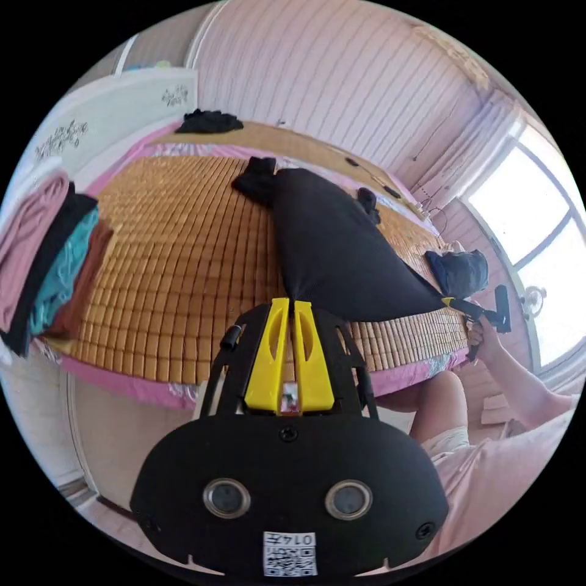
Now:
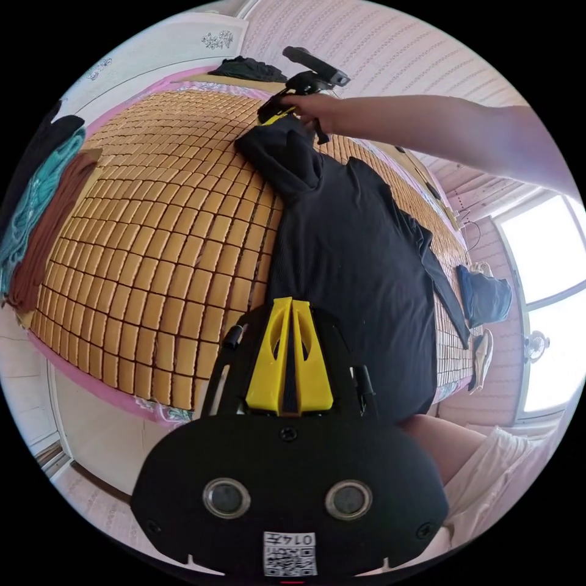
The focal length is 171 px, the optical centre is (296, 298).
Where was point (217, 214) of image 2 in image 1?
[211, 261]
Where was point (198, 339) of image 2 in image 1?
[211, 339]
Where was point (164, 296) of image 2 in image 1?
[186, 316]
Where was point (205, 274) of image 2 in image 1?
[210, 300]
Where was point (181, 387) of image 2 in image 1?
[203, 371]
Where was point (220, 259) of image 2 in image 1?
[218, 289]
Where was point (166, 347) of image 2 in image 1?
[191, 346]
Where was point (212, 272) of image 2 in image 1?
[214, 298]
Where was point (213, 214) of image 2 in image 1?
[209, 262]
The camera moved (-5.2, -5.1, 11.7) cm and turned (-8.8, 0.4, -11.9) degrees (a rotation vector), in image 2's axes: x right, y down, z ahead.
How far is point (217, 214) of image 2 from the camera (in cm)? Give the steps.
Match in image 1: (211, 261)
Lens distortion: too large to triangulate
Depth by eye ≈ 21.6 cm
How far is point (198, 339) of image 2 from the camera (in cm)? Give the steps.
Match in image 1: (211, 339)
Lens distortion: too large to triangulate
Depth by eye ≈ 17.7 cm
